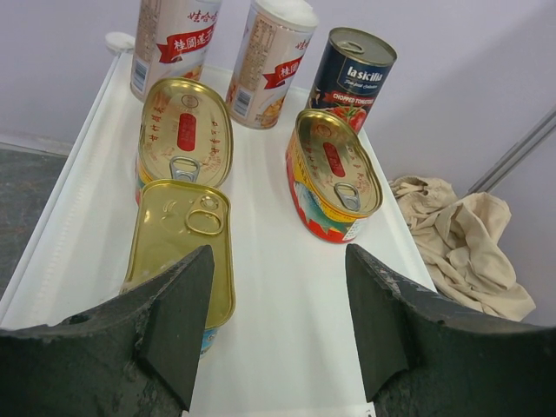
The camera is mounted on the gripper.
How far ahead along the tool axis is the tin near <334, 186> from the TCP? Report lengths in mm.
approx. 119 mm
On which side, left or right, of the fingers is the tin near <334, 186>?
right
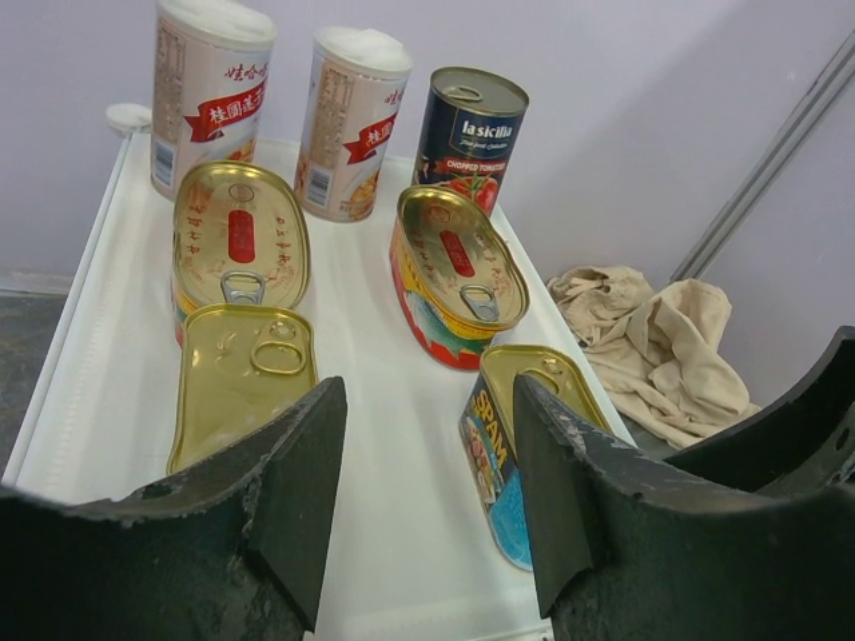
How far ahead along the tool axis is the tin near <476, 107> from the TCP? Report lengths in mm.
approx. 262 mm
On which side, left or right, of the fingers is the tin near <476, 107>?
right
